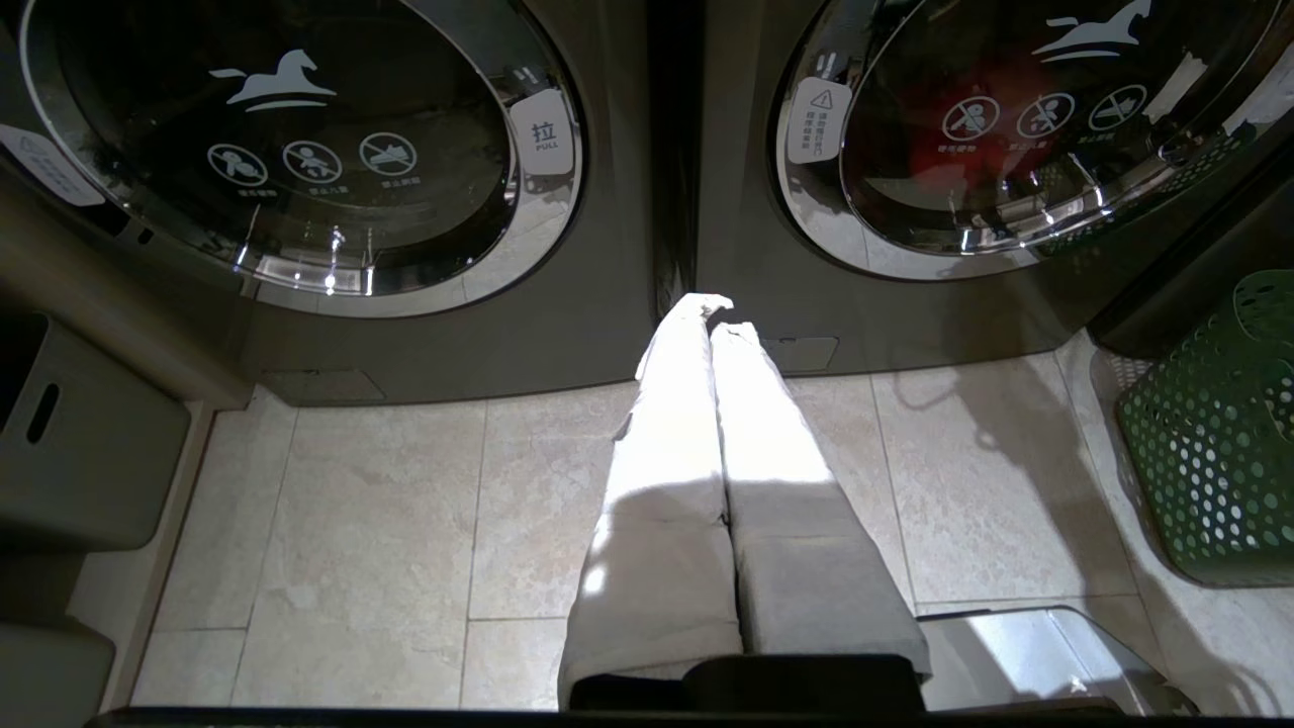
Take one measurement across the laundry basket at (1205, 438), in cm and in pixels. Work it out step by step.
Actual size ~ 37.6 cm
Edges: (1205, 323), (1205, 582)
Apparent size = 582 - 323 = 259 px
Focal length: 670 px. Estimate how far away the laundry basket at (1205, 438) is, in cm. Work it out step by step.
Depth = focal length * actual size / apparent size = 670 * 37.6 / 259 = 97.3 cm
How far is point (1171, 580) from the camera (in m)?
0.99
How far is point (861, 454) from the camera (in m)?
1.11
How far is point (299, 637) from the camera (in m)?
1.01
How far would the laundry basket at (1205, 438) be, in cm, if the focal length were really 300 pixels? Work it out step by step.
Depth = focal length * actual size / apparent size = 300 * 37.6 / 259 = 43.6 cm
